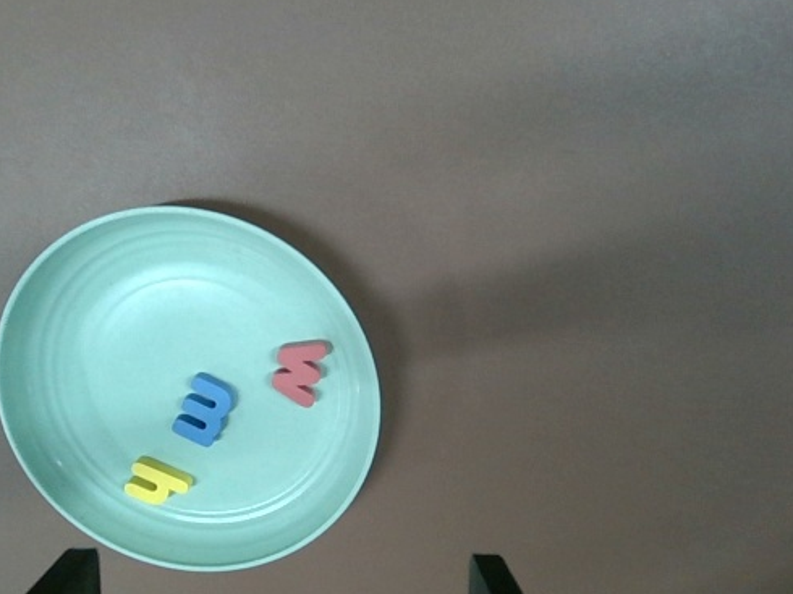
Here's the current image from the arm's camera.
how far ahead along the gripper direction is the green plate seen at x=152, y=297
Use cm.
16.7
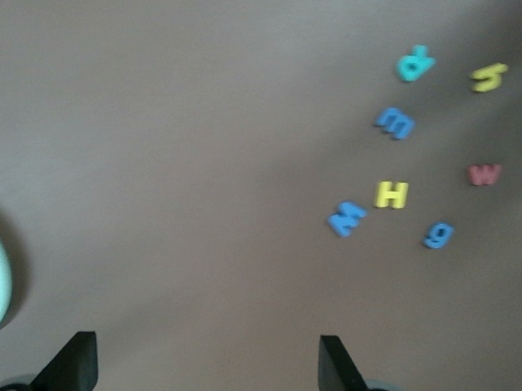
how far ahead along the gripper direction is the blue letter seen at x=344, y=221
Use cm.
28.8
